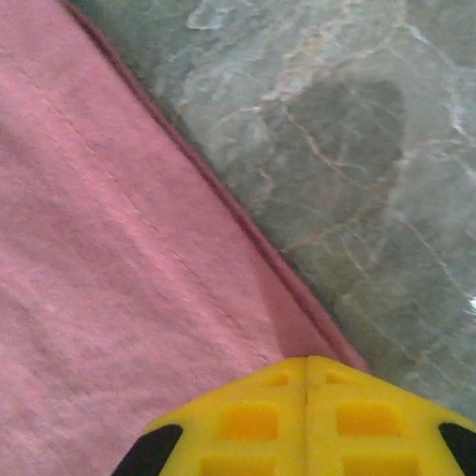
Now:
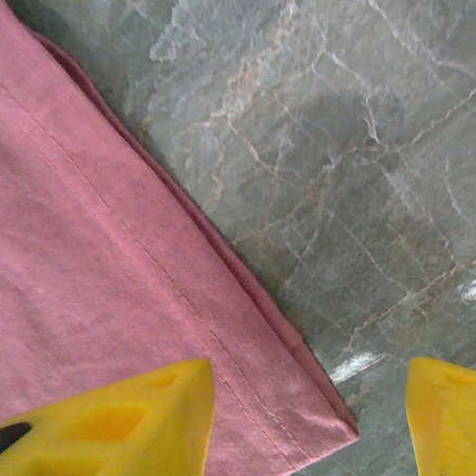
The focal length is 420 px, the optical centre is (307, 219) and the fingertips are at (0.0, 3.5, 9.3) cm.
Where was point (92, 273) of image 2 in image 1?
[114, 289]
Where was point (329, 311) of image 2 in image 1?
[393, 331]
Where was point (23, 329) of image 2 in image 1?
[27, 354]
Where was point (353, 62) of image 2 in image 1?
[436, 37]
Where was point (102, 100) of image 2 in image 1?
[132, 76]
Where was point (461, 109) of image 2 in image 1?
out of view
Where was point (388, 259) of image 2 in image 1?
[466, 272]
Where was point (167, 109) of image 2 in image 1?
[208, 90]
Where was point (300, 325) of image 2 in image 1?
[359, 347]
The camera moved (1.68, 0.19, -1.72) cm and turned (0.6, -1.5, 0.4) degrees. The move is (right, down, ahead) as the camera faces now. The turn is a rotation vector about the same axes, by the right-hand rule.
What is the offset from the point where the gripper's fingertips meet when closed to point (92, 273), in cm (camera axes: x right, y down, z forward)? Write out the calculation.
Same point in image 1: (114, 289)
Lens distortion: small
Corrected for the turn = (114, 289) rotated by (-0.6, 1.5, -0.4) degrees = (127, 294)
Shift in x = 127 - 92 = 35 px
Pixels from centre = 127 - 307 = -180 px
Depth = (focal length * move right - pixels from centre * move ahead) / shift = (420 * 1.68 - (-180) * (-1.72)) / 35 = (705.6 - 309.6) / 35 = 396 / 35 = 11.3 cm
Right of the camera = (x - centre x) * depth / focal length = (92 - 307) * 11.3 / 420 = -5.8 cm
Down from the camera = (y - centre y) * depth / focal length = (273 - 219) * 11.3 / 420 = 1.5 cm
Offset = (right, down, depth) - fingertips = (-5.8, 1.5, 11.3) - (0.0, 3.5, 9.3) = (-5.8, -2.0, 2.0) cm
Between the fingers? no
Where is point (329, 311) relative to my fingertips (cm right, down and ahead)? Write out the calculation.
Same point in image 1: (393, 331)
Lens distortion: small
Corrected for the turn = (393, 331) rotated by (-0.6, 1.5, -0.4) degrees = (406, 336)
Shift in x = 406 - 329 = 77 px
Pixels from centre = 406 - 307 = 99 px
Depth = (focal length * move right - pixels from centre * move ahead) / shift = (420 * 1.68 - 99 * (-1.72)) / 77 = (705.6 - (-170.28)) / 77 = 875.88 / 77 = 11.4 cm
Right of the camera = (x - centre x) * depth / focal length = (329 - 307) * 11.4 / 420 = 0.6 cm
Down from the camera = (y - centre y) * depth / focal length = (311 - 219) * 11.4 / 420 = 2.5 cm
Offset = (right, down, depth) - fingertips = (0.6, 2.5, 11.4) - (0.0, 3.5, 9.3) = (0.6, -1.0, 2.1) cm
Between the fingers? no
